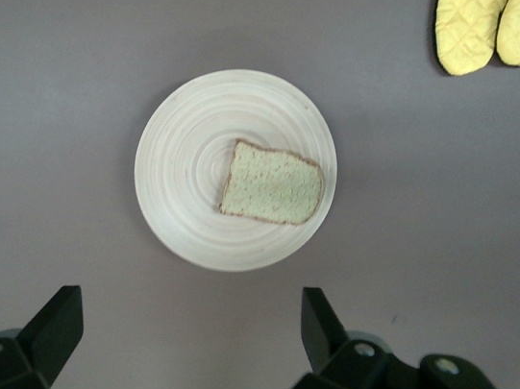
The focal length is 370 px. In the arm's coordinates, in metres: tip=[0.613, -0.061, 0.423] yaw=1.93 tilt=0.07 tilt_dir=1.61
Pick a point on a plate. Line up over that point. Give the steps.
Plate: at (184, 155)
Going straight down, the gripper lands at: (191, 179)
Error right in the image ≈ -0.010 m
Error up in the image ≈ 0.039 m
Image right, in the arm's axes = (cos(yaw), sin(yaw)) = (cos(1.93), sin(1.93)) = (-0.352, 0.936)
Image up, in the arm's axes = (-sin(yaw), cos(yaw)) = (-0.936, -0.352)
Move = error right * image right + error up * image up = -0.010 * (-0.352, 0.936) + 0.039 * (-0.936, -0.352) = (-0.033, -0.023) m
Goal = tip + move = (0.613, -0.061) + (-0.033, -0.023) = (0.580, -0.084) m
Length of the move = sqrt((-0.033)^2 + (-0.023)^2) = 0.040 m
Lined up to begin with (within 0.02 m)? 0.040 >= 0.02, so no
